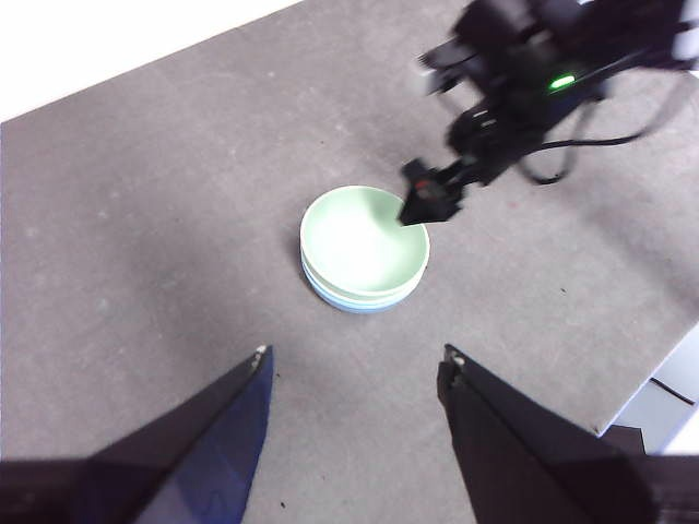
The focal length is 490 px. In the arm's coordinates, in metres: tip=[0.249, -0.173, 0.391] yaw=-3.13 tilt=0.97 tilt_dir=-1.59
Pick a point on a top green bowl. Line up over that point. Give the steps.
Top green bowl: at (355, 242)
Spot straight below the gripper: below the picture
Error right in the picture ≈ 0.011 m
Error up in the picture ≈ 0.297 m
Picture right, in the arm's axes = (cos(yaw), sin(yaw)) = (cos(-3.13), sin(-3.13)) = (-1.000, -0.012)
Picture up, in the arm's axes = (-sin(yaw), cos(yaw)) = (0.012, -1.000)
Move = error right × picture right + error up × picture up = 0.011 × (-1.000, -0.012) + 0.297 × (0.012, -1.000) = (-0.007, -0.297) m
Goal = tip + move = (0.249, -0.173) + (-0.007, -0.297) = (0.242, -0.470) m
Distance to move = √((-0.007)² + (-0.297)²) = 0.297 m
Lined up already (within 0.02 m)? 0.297 ≥ 0.02, so no
